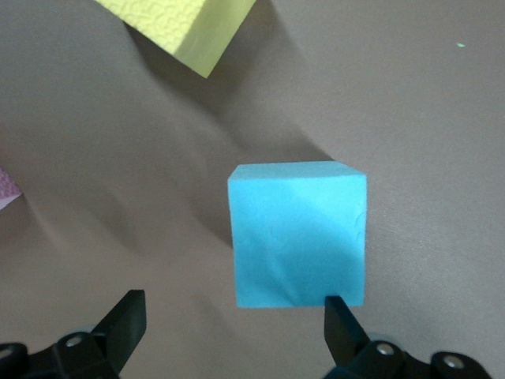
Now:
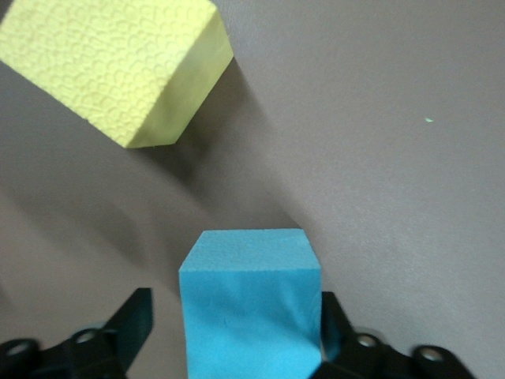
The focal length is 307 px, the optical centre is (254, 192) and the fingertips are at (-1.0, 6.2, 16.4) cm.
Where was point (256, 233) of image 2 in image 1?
[291, 164]
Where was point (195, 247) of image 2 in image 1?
[235, 171]
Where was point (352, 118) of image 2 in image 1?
[382, 46]
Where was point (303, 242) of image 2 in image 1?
[340, 165]
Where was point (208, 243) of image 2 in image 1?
[247, 169]
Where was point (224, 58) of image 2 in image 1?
out of view
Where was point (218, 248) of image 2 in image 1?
[259, 170]
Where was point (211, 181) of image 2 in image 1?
[243, 115]
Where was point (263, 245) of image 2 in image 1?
[302, 168]
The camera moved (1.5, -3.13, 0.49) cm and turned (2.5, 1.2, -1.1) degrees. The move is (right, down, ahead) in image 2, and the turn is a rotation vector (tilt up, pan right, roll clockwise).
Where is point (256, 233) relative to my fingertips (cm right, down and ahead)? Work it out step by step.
In image 1: (291, 164)
Lens distortion: small
With the camera's turn undone = (291, 164) rotated by (-2.5, -1.2, 1.1) degrees = (285, 178)
Shift in y = 178 - 233 = -55 px
Pixels from centre = 178 - 192 = -14 px
Depth = (focal length × move down - pixels from centre × move ahead) / shift = (307 × (-3.13) - (-14) × 0.49) / (-55) = (-960.91 - (-6.86)) / (-55) = -954.05 / (-55) = 17.3 cm
Right of the camera = (x - centre x) × depth / focal length = (256 - 254) × 17.3 / 307 = 0.1 cm
Down from the camera = (y - centre y) × depth / focal length = (233 - 192) × 17.3 / 307 = 2.3 cm
Offset = (right, down, depth) - fingertips = (0.1, 2.3, 17.3) - (-1.0, 6.2, 16.4) = (1.1, -3.9, 0.9) cm
Between the fingers? no
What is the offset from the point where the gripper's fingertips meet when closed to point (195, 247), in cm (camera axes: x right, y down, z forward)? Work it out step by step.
In image 1: (235, 171)
Lens distortion: small
With the camera's turn undone = (235, 171) rotated by (-2.5, -1.2, 1.1) degrees = (229, 184)
Shift in y = 184 - 247 = -63 px
Pixels from centre = 184 - 192 = -8 px
Depth = (focal length × move down - pixels from centre × move ahead) / shift = (307 × (-3.13) - (-8) × 0.49) / (-63) = (-960.91 - (-3.92)) / (-63) = -956.99 / (-63) = 15.2 cm
Right of the camera = (x - centre x) × depth / focal length = (195 - 254) × 15.2 / 307 = -2.9 cm
Down from the camera = (y - centre y) × depth / focal length = (247 - 192) × 15.2 / 307 = 2.7 cm
Offset = (right, down, depth) - fingertips = (-2.9, 2.7, 15.2) - (-1.0, 6.2, 16.4) = (-1.9, -3.5, -1.2) cm
Between the fingers? no
